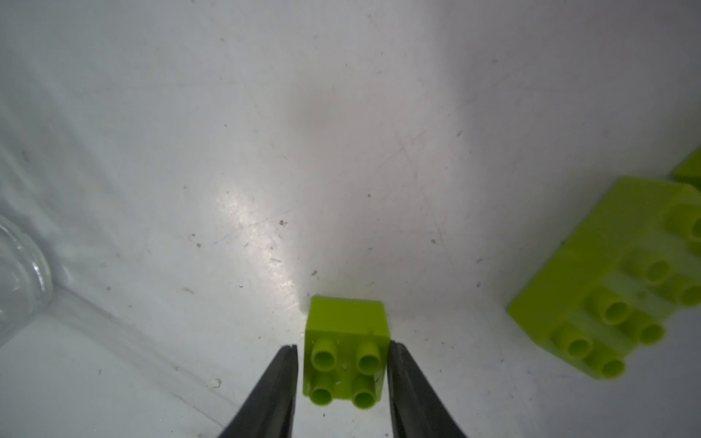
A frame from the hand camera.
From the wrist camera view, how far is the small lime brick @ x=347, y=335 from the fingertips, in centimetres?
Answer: 1.3
